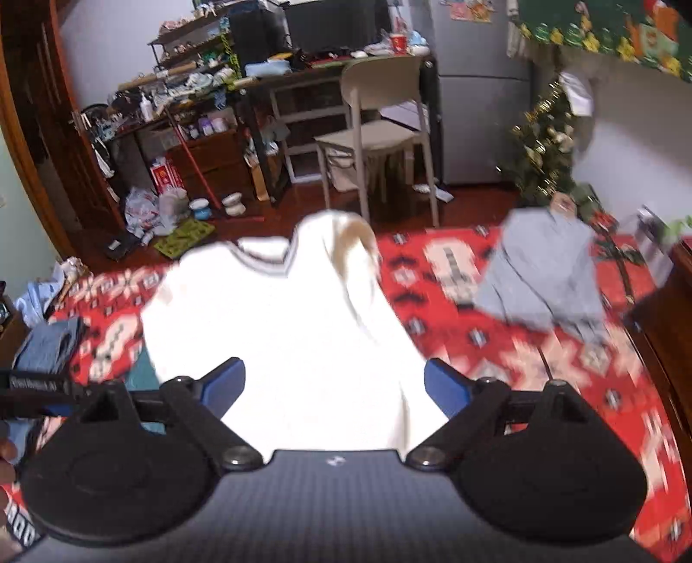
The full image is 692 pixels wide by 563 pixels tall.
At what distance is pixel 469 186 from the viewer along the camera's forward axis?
1.629 m

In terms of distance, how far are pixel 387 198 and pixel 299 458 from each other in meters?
1.694

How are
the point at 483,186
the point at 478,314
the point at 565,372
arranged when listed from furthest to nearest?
the point at 483,186
the point at 478,314
the point at 565,372

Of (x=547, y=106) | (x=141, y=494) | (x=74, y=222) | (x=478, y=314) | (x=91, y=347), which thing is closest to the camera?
(x=141, y=494)

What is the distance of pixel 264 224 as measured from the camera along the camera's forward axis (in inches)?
66.58

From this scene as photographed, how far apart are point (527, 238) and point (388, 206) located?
4.225 ft

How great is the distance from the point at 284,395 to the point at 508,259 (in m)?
0.309

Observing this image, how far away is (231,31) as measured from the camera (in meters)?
1.263

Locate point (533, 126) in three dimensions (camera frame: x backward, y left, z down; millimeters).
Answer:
(-1145, -920, -728)

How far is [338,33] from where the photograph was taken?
1519mm

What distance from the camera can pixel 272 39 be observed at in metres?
1.370

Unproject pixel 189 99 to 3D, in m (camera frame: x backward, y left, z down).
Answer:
(-1.508, 0.844, -1.068)

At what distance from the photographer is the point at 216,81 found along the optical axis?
150.7 cm

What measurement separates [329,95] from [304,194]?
0.638 m

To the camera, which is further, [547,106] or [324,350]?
[547,106]

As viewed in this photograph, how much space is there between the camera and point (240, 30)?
126.2cm

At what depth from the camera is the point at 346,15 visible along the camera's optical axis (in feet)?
4.723

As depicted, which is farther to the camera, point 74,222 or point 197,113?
point 74,222

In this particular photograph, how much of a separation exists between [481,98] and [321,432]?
5.456 ft

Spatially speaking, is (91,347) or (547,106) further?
(547,106)

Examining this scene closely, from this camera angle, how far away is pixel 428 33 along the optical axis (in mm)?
1169

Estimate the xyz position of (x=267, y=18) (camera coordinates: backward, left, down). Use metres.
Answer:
(-1.274, 0.365, -1.437)

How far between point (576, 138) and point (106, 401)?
5.517ft
